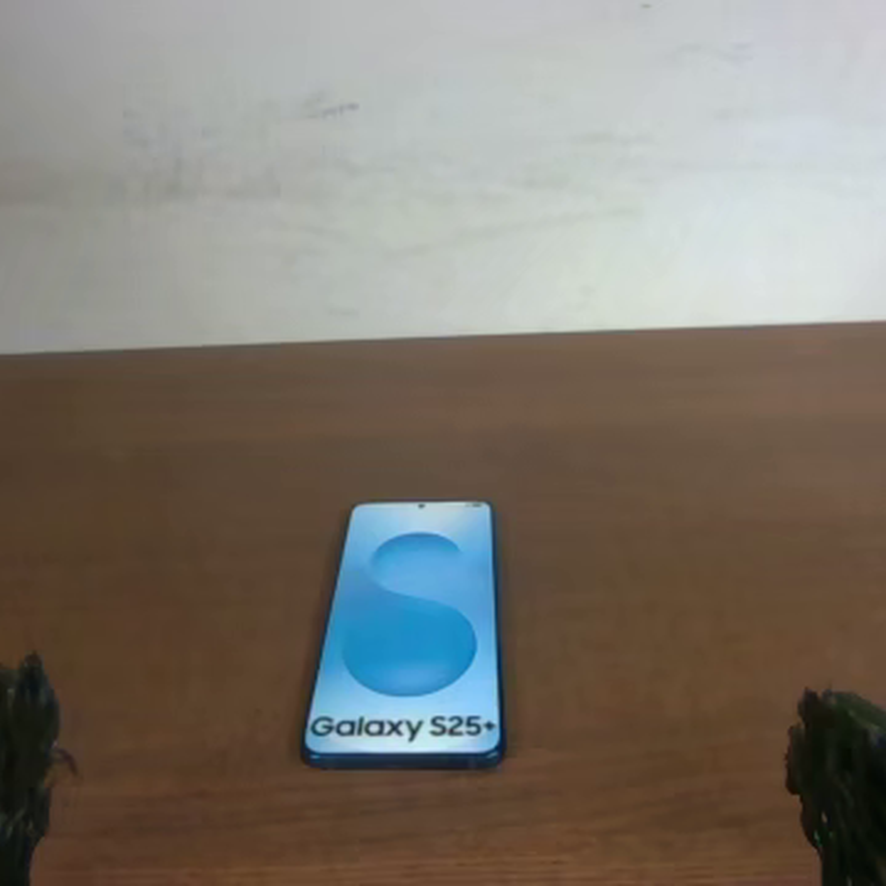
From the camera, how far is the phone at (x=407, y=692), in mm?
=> Roughly 317 mm
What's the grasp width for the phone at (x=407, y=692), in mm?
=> Roughly 74 mm
